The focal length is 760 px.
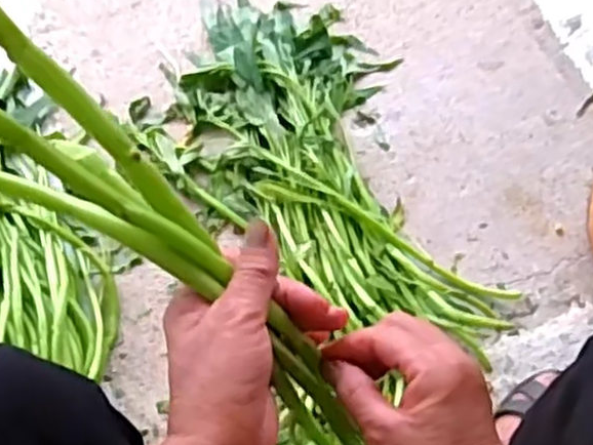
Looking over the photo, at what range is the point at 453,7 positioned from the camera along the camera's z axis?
3.402 ft

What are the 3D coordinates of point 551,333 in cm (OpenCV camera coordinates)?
(28.9, 12.6, 84.8)

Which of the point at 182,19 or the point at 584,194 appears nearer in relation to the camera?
the point at 584,194

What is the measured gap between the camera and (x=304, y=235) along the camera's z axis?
2.859ft

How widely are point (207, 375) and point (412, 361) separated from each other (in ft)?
0.351

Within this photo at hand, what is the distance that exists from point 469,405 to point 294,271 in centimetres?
49.2

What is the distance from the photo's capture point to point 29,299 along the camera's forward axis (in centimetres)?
78.0

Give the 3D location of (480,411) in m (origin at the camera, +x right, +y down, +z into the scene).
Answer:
(0.093, 0.096, 0.377)

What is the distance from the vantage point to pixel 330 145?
2.994 ft

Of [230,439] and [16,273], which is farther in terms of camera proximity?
[16,273]

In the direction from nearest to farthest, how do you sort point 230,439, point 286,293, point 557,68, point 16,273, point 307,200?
point 230,439 → point 286,293 → point 16,273 → point 307,200 → point 557,68

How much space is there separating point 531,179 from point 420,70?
0.203 metres

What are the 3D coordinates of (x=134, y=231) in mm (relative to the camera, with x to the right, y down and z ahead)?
(-74, 4, 356)

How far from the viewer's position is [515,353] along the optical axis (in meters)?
0.841

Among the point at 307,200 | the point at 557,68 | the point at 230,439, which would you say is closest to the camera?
the point at 230,439

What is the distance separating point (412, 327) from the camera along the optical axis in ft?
1.317

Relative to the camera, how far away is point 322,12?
103.6cm

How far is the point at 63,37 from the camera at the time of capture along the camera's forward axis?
103.0cm

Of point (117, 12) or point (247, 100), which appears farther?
point (117, 12)

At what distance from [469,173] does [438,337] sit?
572 millimetres

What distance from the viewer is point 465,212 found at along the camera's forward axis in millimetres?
916

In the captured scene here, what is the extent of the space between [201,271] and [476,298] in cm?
55.0

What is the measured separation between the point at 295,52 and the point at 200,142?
16.8 cm
